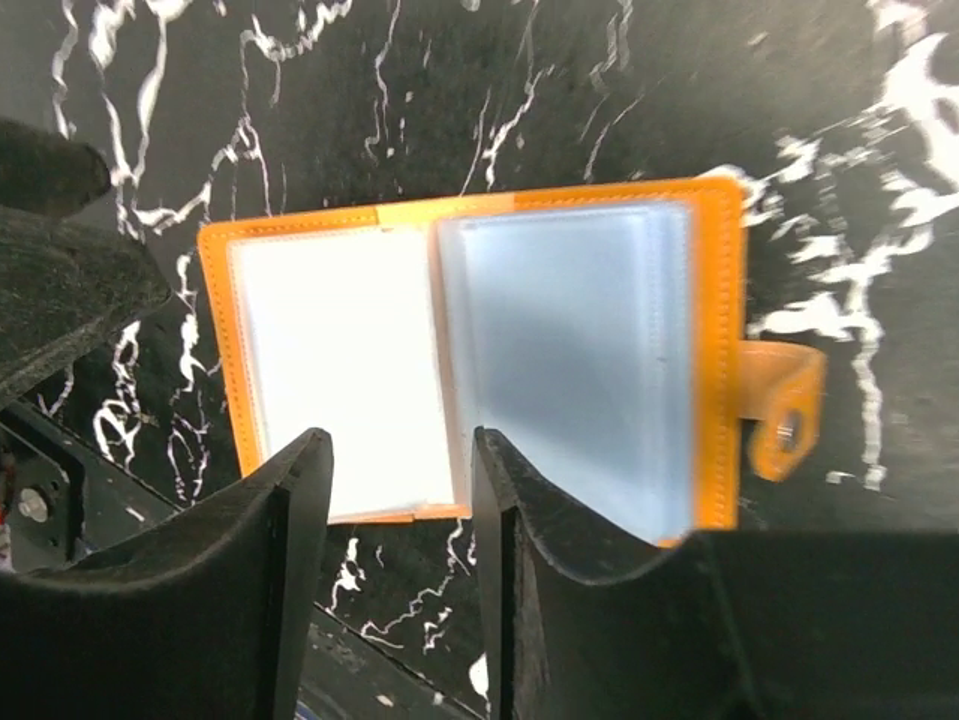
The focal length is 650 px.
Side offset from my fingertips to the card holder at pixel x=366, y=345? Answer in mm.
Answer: 11 millimetres left or so.
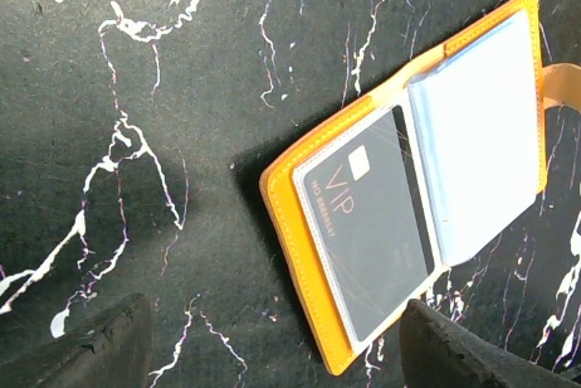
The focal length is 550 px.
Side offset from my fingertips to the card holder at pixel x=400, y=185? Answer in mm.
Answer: 50 millimetres right or so.
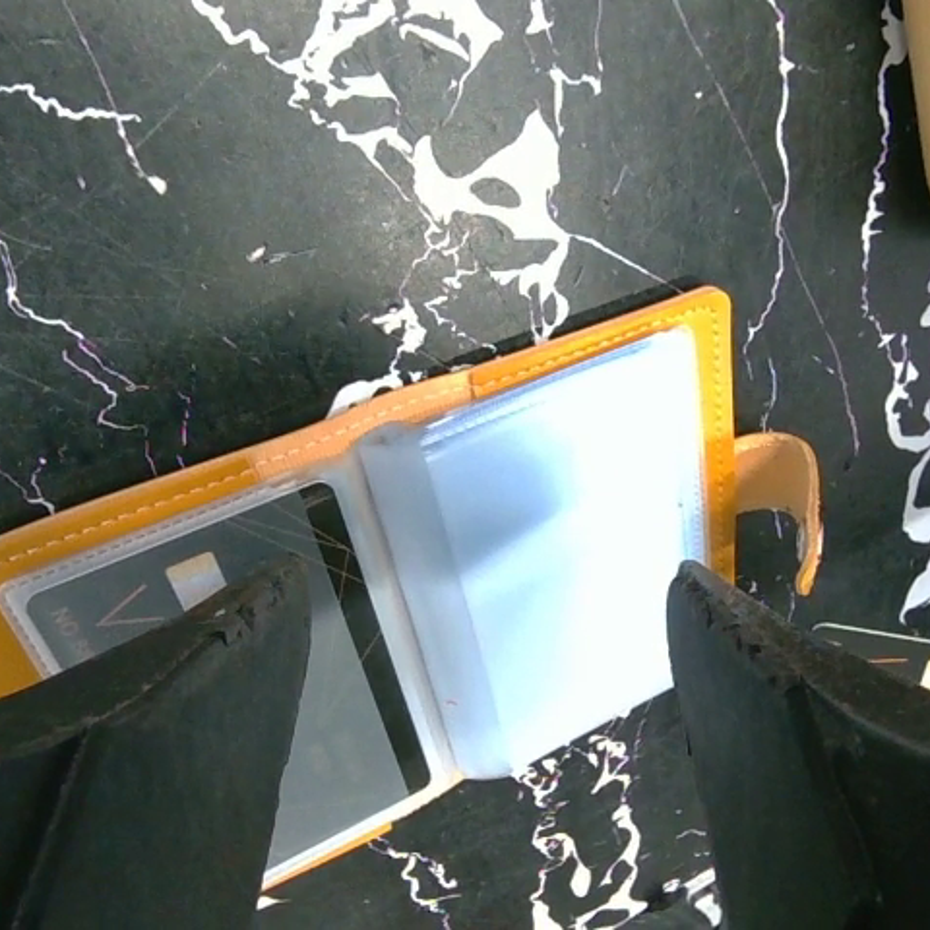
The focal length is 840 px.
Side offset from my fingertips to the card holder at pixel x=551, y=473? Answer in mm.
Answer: 13 millimetres right or so.
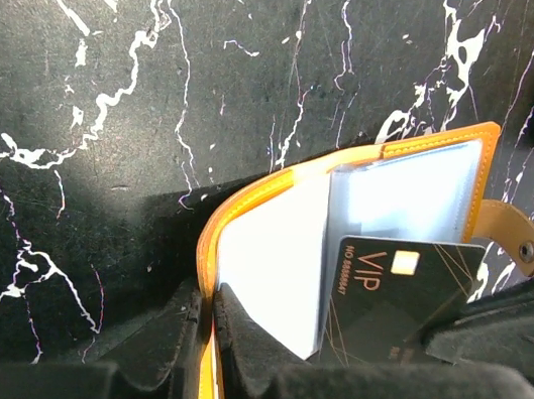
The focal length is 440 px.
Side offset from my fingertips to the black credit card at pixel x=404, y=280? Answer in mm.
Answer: 79 millimetres right or so.
